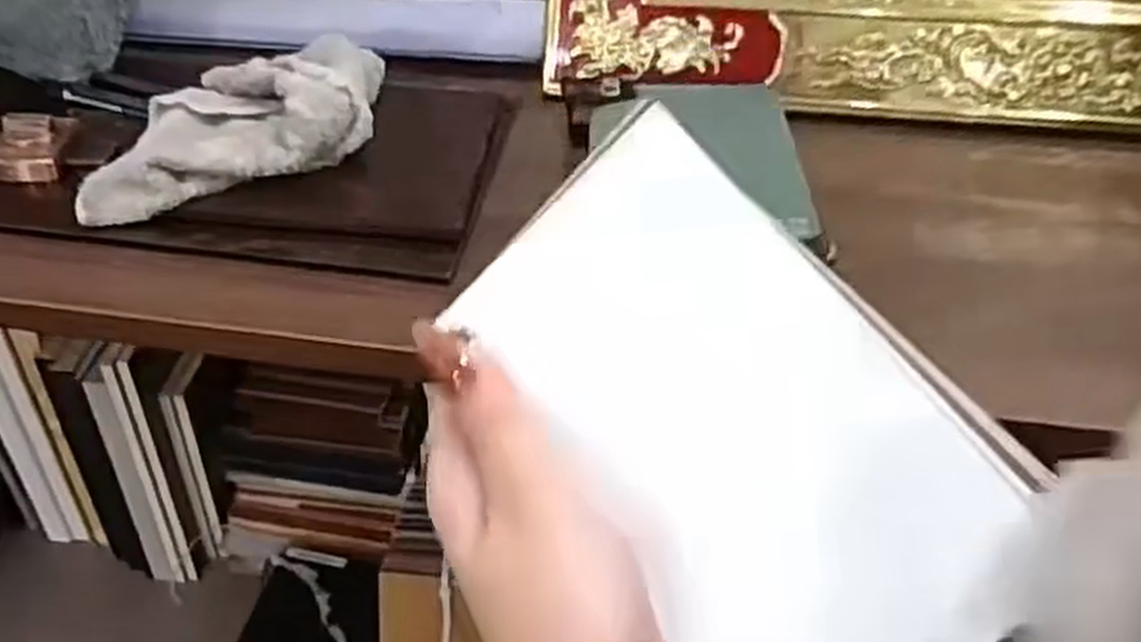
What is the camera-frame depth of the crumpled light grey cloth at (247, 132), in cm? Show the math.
Opposite edges: (83, 178), (380, 89)
Real span across the view ≈ 15.9 cm
Span in pixels = √((380 − 83)² + (178 − 89)²) = 310 px
Focal length ≈ 940 px
Depth = focal length × real span / span in pixels = 940 × 15.9 / 310 = 48.2 cm
